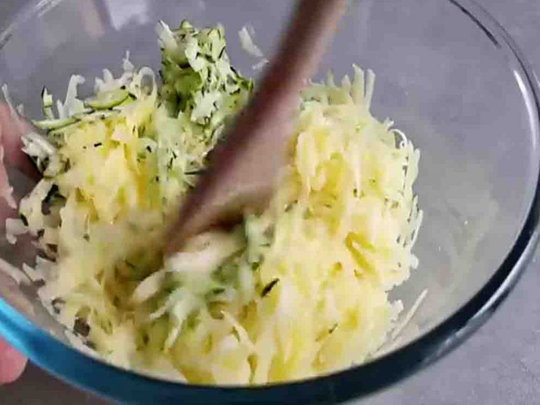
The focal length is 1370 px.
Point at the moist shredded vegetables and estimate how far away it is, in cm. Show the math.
Position in the image: (242, 270)
Endpoints: (38, 186), (416, 264)
Size in the image = √((416 - 38)² + (264 - 186)²) = 386 px
Physical size ≈ 14.0 cm
Depth = focal length · physical size / size in the image = 1370 · 14.0 / 386 = 49.7 cm
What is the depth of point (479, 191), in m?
0.497
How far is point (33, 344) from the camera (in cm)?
42.6
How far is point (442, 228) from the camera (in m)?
0.504
